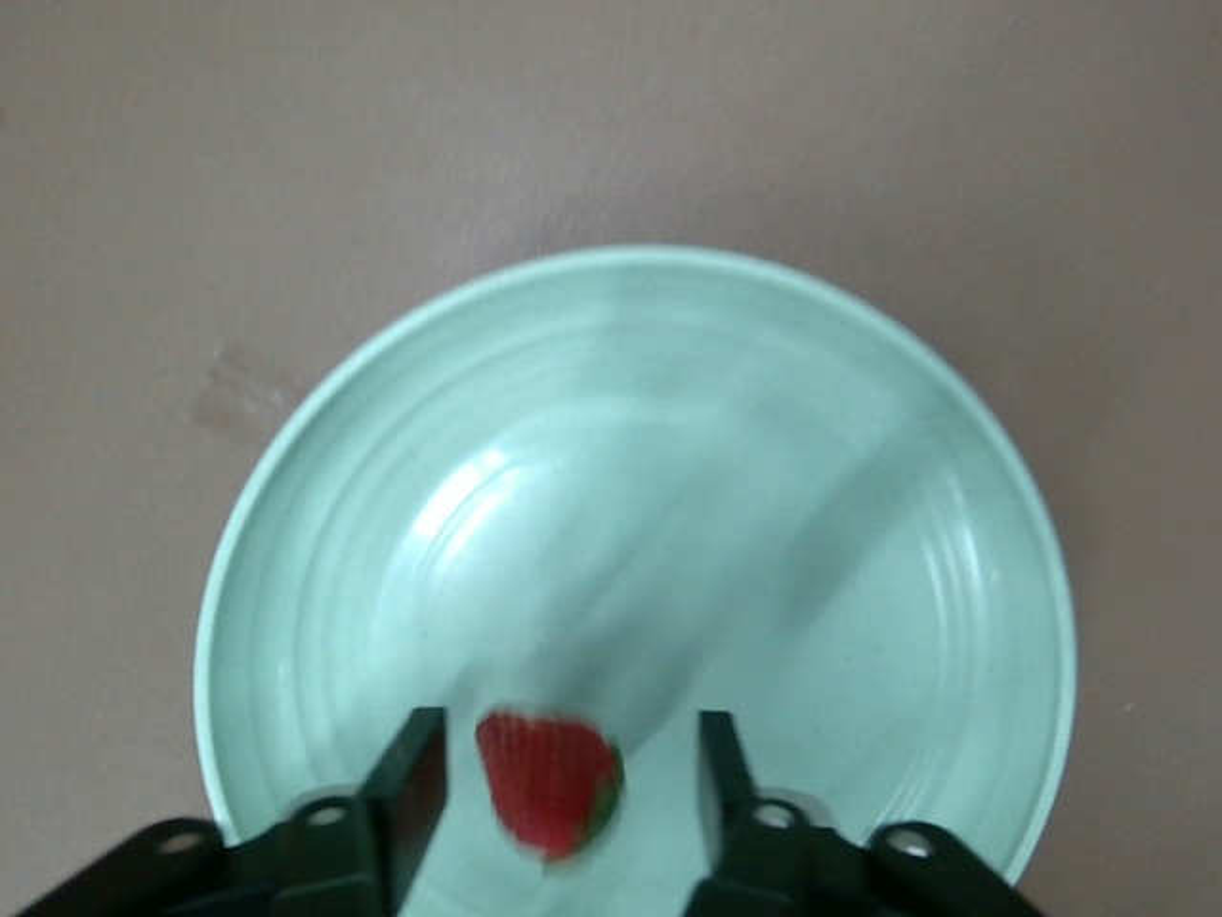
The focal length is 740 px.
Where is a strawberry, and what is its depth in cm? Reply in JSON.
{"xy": [548, 784], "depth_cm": 15.7}
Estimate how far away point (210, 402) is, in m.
0.181
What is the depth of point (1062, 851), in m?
0.198
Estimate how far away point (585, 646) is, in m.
0.184
